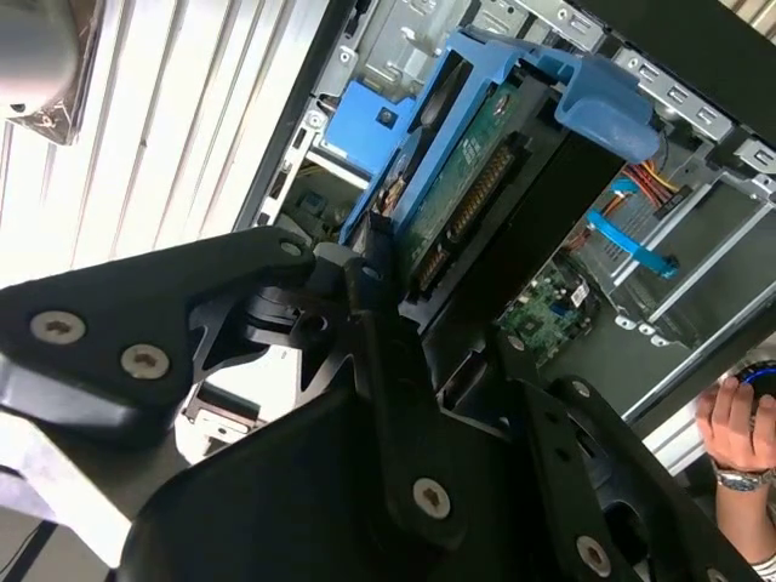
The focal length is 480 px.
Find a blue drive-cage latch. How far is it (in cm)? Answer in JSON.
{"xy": [370, 121], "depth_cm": 27.4}
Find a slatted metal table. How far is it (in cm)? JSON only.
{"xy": [207, 121], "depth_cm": 44.7}
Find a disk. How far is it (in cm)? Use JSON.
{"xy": [485, 158], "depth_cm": 11.6}
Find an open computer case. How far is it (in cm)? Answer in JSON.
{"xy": [679, 91], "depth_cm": 26.1}
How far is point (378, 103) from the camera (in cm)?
26.9
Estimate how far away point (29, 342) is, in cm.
6.2
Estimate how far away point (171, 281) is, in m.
0.083
